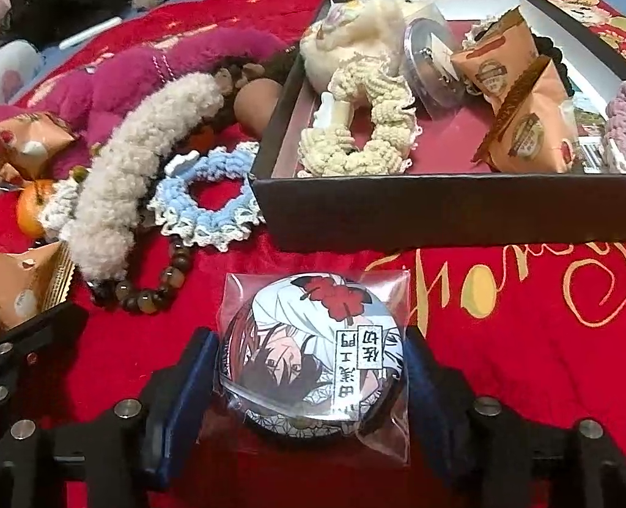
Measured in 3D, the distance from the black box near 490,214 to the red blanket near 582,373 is 0.066 metres.
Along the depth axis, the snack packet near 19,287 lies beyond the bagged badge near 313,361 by 0.022 metres.
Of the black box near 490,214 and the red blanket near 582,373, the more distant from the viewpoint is the black box.
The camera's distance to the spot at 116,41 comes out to 0.488 metres.
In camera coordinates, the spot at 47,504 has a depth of 0.047 metres.
